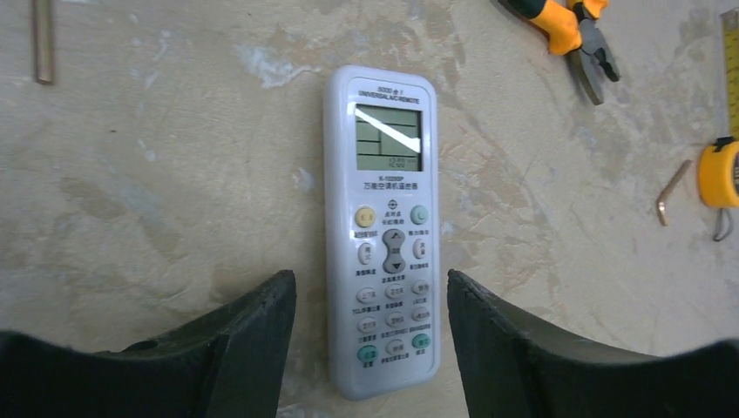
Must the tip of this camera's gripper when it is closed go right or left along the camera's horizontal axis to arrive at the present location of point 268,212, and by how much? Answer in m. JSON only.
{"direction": "left", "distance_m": 0.041}

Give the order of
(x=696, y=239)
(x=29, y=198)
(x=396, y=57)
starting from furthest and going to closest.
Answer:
(x=696, y=239), (x=396, y=57), (x=29, y=198)

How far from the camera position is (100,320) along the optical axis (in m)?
0.124

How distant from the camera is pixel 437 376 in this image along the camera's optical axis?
0.191 m

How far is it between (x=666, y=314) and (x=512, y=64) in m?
0.242

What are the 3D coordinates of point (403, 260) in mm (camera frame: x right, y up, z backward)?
(11, -19, -154)

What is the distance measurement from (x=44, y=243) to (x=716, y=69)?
47.8cm

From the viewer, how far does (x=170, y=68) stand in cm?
13.2

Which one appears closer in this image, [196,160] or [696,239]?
[196,160]

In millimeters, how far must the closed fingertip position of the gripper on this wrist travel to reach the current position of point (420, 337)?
34

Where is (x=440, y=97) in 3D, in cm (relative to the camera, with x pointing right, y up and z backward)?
(3.2, 5.8, -18.9)

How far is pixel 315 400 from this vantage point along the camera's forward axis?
16.1 centimetres

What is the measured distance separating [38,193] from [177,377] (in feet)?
0.325

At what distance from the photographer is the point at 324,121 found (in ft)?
0.487

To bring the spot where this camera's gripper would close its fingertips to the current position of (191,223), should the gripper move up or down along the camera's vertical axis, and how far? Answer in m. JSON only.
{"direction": "up", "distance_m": 0.023}

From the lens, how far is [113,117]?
0.125 metres

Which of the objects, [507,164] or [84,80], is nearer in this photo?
[84,80]

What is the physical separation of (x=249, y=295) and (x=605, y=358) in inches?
3.50

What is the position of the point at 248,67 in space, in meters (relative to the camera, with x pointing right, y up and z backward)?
(-0.049, 0.057, -0.145)

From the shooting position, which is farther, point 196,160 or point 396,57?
point 396,57

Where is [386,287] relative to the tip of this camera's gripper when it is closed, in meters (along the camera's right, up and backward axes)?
(0.006, -0.003, -0.003)

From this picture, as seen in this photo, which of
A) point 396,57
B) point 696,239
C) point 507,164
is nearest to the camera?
point 396,57

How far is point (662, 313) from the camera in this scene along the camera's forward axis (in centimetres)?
29.6

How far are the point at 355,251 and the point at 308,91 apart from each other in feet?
0.226

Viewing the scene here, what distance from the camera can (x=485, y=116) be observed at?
0.665 ft

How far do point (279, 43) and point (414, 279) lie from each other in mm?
110

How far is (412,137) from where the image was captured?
0.156m
